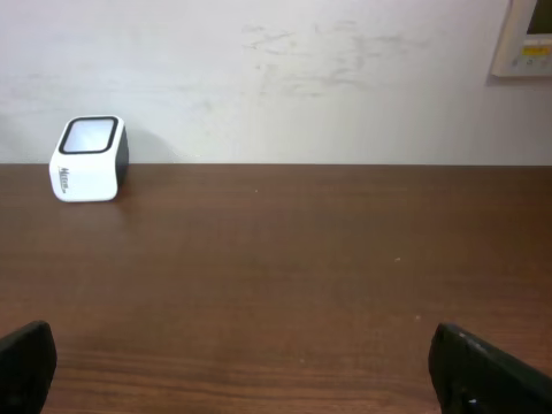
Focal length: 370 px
Between point x=334, y=211 and point x=46, y=159, what's closest to the camera? -> point x=334, y=211
Distance from camera to point x=96, y=173: does it exceed 30 cm? -> yes
distance camera point x=294, y=108
Use centimetres. -> about 58.9 cm
Distance of point x=25, y=61 relative to point x=179, y=120? Use centimetres. -> about 25.2 cm
the camera and point x=25, y=61 more than 70 cm apart? -> no
Please compute the straight-line distance between point x=436, y=21 and point x=96, y=173. Use centimetres. -> about 51.1 cm
What's the camera depth reading for point x=436, y=21? Use centimetres. -> about 53.5 cm
